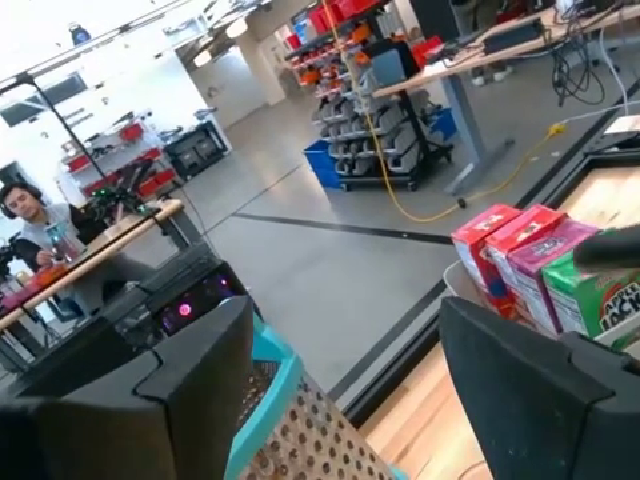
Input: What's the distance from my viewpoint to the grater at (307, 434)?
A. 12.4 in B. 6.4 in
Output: A
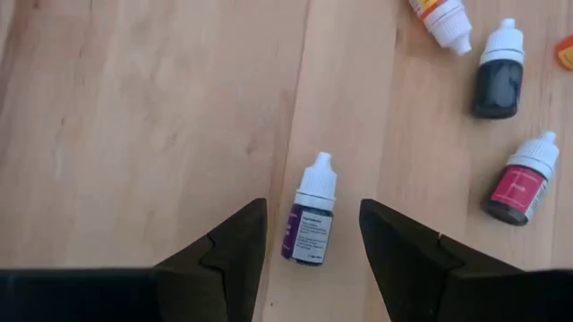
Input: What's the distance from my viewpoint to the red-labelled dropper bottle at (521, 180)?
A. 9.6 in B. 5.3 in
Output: B
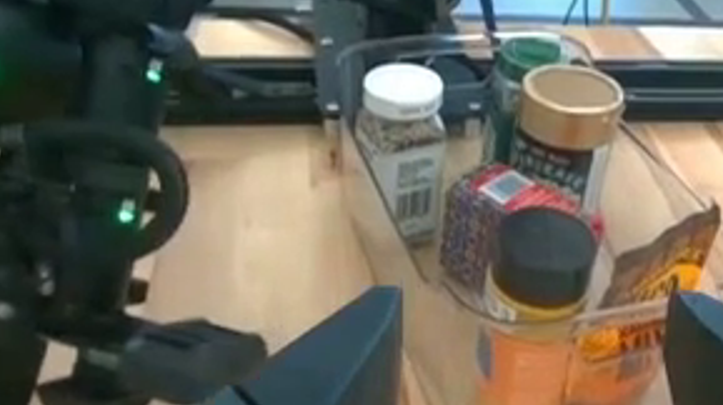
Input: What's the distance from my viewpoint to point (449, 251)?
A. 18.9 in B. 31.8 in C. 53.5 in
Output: A
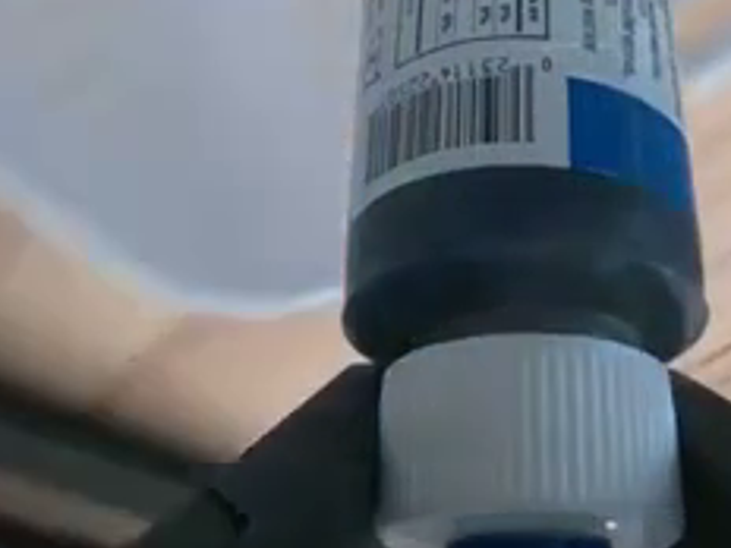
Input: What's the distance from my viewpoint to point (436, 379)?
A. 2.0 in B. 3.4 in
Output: B
